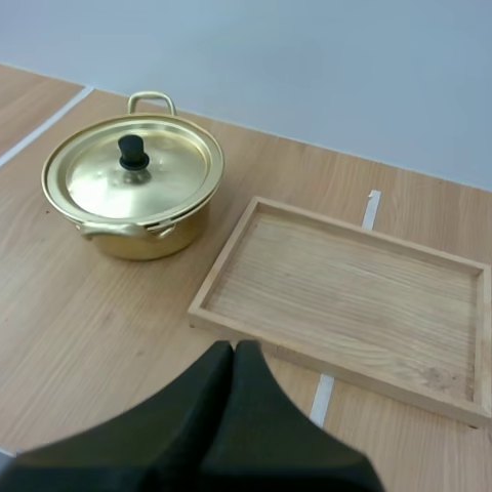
> For a 12 cm opening, is the pot located at (x=133, y=187) narrow enough?
no
> Straight-line distance, the pot located at (x=133, y=187) to the wooden tray located at (x=351, y=297)? In cm, please. Leave out the unit.
22.9
> Estimate the physical length of the wooden tray located at (x=351, y=297) from the picture. In cm, please. Leave out the unit.
26.0
